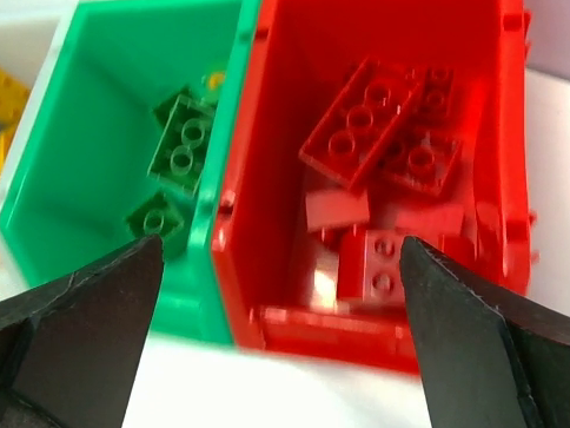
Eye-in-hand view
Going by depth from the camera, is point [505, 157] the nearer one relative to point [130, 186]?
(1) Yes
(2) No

1

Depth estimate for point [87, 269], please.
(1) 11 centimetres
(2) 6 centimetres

1

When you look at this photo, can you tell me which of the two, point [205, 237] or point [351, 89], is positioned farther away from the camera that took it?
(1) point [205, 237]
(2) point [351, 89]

2

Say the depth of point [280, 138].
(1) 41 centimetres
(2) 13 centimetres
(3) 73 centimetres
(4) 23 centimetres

4

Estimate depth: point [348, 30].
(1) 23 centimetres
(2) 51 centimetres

1

